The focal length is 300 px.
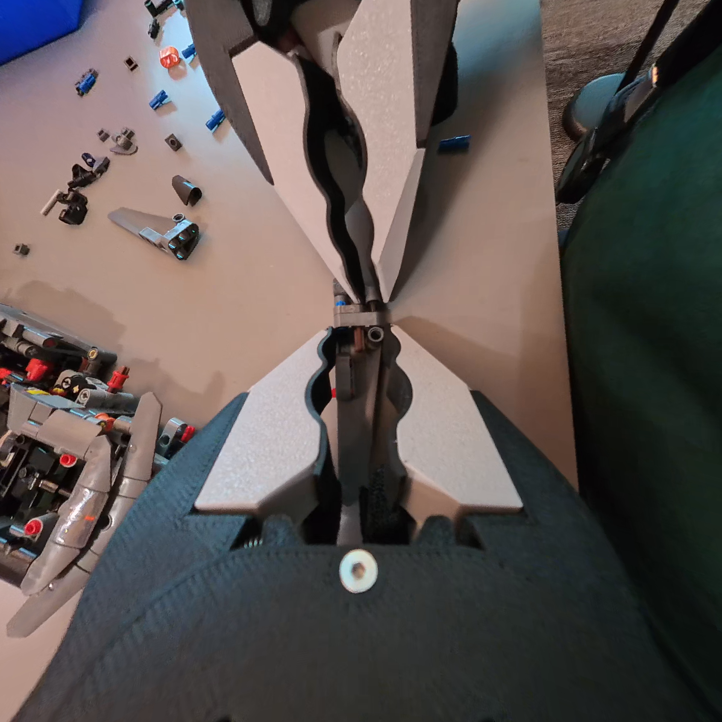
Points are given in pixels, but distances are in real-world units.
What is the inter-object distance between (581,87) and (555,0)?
0.399 metres

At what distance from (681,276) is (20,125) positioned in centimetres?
49.1

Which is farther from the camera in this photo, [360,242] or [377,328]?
[360,242]

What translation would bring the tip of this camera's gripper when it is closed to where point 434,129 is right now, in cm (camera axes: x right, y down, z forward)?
(4.2, -11.7, 2.2)

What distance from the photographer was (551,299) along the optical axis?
13.9 centimetres

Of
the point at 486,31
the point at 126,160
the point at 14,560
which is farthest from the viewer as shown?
the point at 126,160

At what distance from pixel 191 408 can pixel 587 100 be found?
1.297 metres

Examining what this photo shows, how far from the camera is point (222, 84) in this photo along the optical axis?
11.3cm

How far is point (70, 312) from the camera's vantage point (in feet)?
0.696

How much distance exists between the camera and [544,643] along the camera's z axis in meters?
0.042

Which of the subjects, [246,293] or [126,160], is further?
[126,160]

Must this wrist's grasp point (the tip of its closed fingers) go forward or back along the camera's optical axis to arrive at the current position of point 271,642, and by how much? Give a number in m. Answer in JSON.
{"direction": "back", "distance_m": 0.110}

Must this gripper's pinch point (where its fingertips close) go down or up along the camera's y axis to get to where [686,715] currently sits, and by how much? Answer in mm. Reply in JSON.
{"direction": "down", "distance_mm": 61}

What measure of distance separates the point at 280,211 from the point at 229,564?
189 millimetres

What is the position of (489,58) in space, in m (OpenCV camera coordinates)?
(0.074, -0.174, 0.174)

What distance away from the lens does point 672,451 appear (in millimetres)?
86

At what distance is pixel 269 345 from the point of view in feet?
0.554

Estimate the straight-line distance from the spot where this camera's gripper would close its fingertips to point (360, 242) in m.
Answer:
0.054

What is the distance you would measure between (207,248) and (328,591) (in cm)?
20.6

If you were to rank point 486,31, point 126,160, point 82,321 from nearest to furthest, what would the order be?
point 486,31, point 82,321, point 126,160

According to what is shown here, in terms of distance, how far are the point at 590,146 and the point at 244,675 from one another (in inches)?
7.93

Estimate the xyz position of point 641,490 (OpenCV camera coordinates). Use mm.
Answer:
(89, 41, 96)

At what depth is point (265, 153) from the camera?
0.121m

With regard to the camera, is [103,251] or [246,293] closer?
[246,293]

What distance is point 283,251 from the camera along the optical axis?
0.181 meters

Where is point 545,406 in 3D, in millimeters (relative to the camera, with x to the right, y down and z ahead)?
(79, 19, 130)

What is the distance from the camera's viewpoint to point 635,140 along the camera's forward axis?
108 mm
